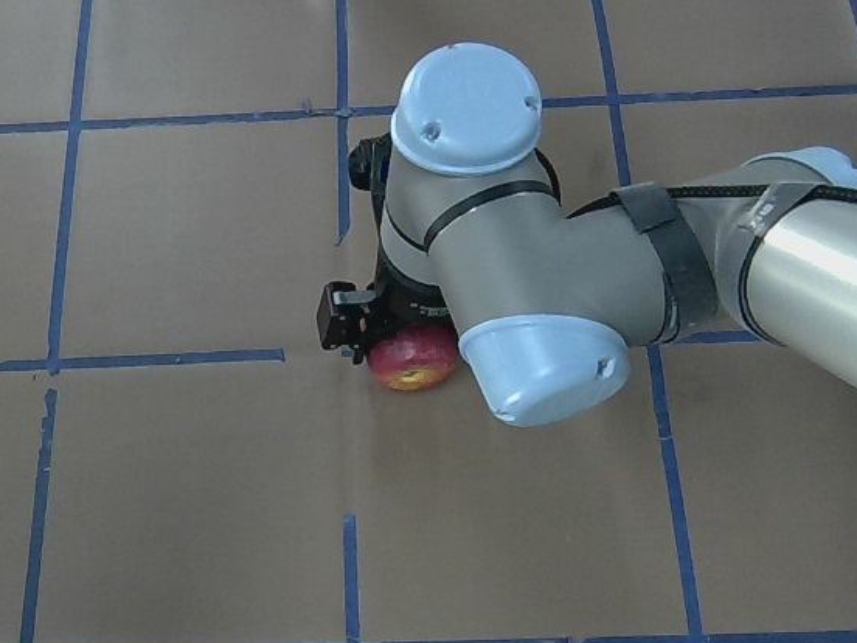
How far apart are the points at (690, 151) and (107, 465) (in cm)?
56.5
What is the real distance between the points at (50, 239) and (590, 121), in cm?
48.6
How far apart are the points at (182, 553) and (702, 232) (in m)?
0.457
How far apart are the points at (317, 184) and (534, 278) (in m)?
0.443
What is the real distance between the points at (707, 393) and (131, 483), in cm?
45.9
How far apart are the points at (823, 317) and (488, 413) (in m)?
0.406
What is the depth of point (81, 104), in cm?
100.0
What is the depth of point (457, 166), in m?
0.557
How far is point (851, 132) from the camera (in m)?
0.944
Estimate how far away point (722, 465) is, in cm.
83.0
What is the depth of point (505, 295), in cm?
53.9
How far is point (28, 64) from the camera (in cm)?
103.2
